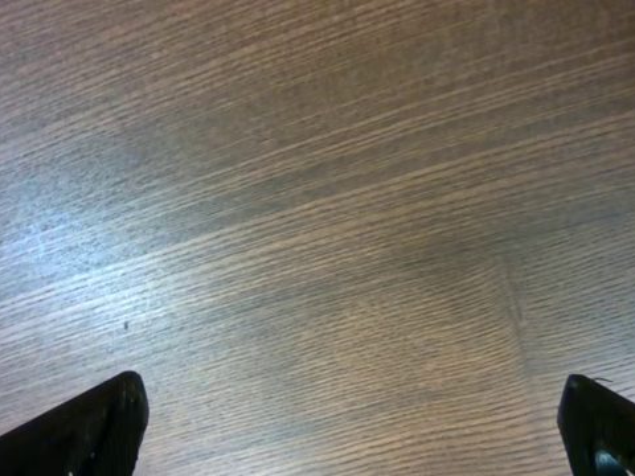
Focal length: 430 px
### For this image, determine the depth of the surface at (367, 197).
18.1cm

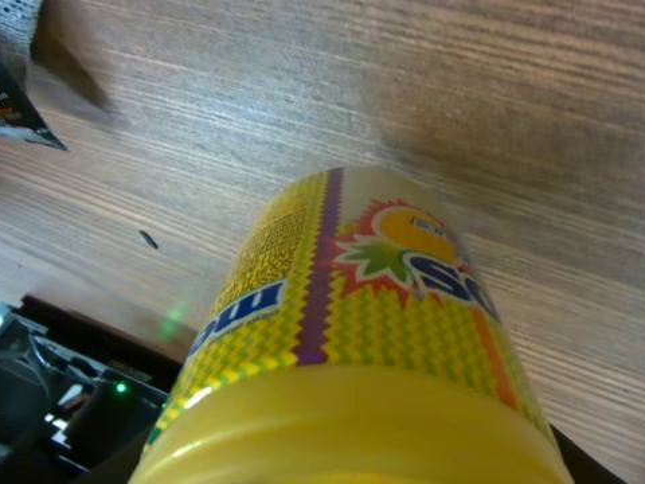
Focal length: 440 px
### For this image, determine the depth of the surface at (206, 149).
16.1cm

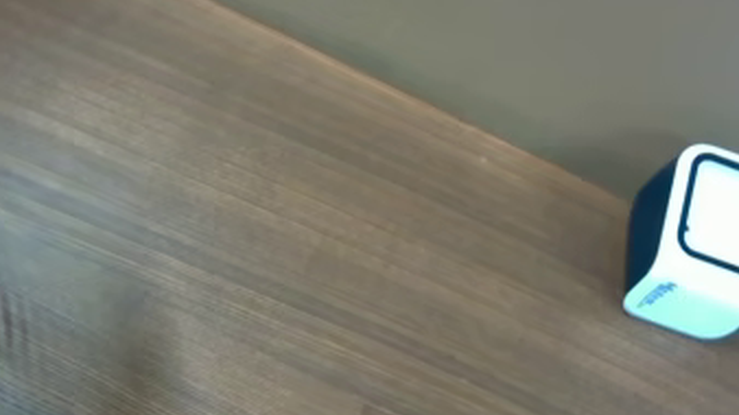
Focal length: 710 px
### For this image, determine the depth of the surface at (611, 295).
58.1cm

